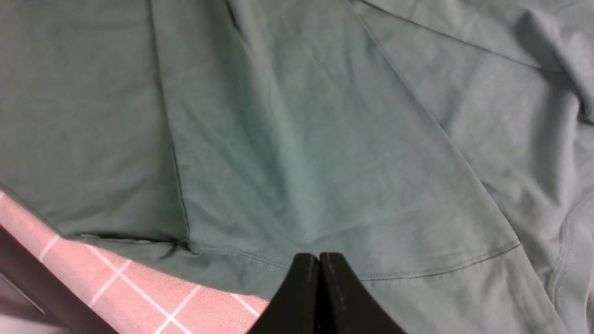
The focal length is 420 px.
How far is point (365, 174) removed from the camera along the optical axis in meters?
0.312

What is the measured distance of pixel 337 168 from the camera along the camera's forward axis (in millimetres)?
310

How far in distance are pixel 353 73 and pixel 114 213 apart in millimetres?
199

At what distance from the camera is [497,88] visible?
32.6cm

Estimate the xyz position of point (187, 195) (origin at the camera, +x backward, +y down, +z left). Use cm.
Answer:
(-29.1, 1.4, 8.2)

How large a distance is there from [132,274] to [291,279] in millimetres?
231

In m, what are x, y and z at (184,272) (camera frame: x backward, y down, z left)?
(-0.288, 0.067, 0.083)

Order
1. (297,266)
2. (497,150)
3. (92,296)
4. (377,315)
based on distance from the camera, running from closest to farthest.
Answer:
(377,315) < (297,266) < (92,296) < (497,150)

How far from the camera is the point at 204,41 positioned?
308 millimetres

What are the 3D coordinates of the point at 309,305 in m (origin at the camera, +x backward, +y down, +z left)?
(-0.086, 0.027, -0.001)

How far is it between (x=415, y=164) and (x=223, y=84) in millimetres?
153

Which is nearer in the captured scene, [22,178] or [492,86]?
[22,178]

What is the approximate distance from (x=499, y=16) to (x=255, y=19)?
19.0 centimetres

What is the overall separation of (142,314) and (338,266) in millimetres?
234

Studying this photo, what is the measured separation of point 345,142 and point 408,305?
5.02 inches

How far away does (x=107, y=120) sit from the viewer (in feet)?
0.980

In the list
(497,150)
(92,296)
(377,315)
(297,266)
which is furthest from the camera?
(497,150)

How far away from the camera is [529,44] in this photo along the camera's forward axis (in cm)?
33.1

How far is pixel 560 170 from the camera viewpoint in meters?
0.323

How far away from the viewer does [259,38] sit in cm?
31.2

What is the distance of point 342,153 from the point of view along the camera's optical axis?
31.1 cm

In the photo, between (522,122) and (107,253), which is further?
(522,122)
